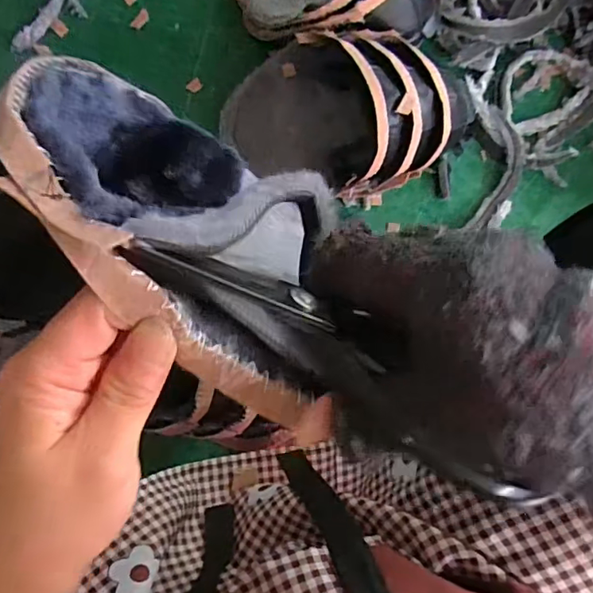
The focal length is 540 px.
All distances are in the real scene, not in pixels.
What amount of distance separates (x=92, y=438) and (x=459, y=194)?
26.95 inches

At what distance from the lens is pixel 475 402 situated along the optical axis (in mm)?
172

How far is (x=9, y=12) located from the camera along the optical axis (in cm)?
76.9

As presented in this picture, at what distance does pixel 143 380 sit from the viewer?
17.6 cm

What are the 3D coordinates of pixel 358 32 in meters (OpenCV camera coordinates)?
(0.079, -0.333, 0.675)

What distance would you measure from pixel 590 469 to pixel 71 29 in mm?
840

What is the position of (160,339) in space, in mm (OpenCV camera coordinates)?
(-45, 14, 176)

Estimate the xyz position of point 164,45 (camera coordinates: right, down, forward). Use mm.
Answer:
(-190, -362, 774)

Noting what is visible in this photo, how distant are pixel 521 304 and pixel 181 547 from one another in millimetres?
359

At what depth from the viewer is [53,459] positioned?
16.2 cm

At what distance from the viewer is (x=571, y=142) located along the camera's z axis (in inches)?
30.82

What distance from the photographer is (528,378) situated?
170 mm

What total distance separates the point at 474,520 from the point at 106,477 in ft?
0.816

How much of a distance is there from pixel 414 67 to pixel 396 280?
56.4 cm

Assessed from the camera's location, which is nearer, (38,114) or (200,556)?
(38,114)

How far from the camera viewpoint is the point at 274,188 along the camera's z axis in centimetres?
19.3

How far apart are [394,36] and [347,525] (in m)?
0.582

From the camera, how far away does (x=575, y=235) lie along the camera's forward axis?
346mm

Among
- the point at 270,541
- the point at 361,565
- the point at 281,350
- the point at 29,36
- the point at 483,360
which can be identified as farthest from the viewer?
the point at 29,36

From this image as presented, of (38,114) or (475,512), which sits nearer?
(38,114)

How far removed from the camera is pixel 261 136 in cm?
73.1

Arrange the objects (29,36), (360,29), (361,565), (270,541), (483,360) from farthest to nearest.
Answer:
(29,36) → (360,29) → (270,541) → (361,565) → (483,360)
